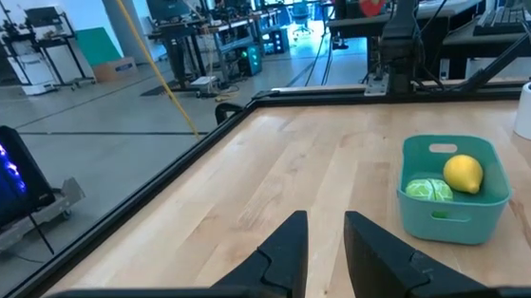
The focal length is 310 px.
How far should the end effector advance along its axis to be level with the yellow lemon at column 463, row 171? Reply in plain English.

Close to 25.2cm.

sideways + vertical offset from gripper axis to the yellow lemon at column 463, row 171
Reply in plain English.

Shift 18.6cm right and 6.7cm down.

